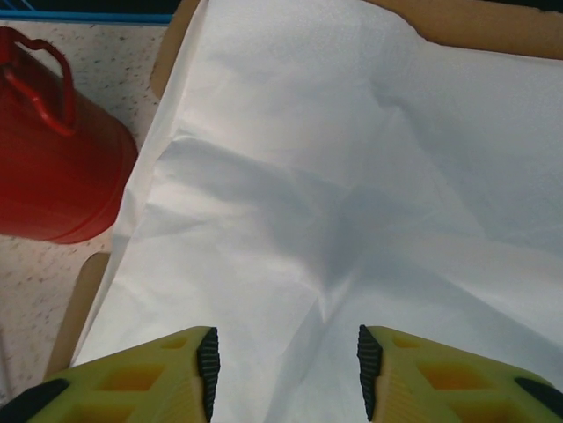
1. Is the cardboard tray at (84, 300) to the gripper's left or to its right?
From the hand's current position, the cardboard tray at (84, 300) is to the left.
2. What forward advance puts the fingertips level with the cardboard tray at (84, 300) (m)?
The forward distance from the fingertips along the gripper's axis to the cardboard tray at (84, 300) is 0.052 m.
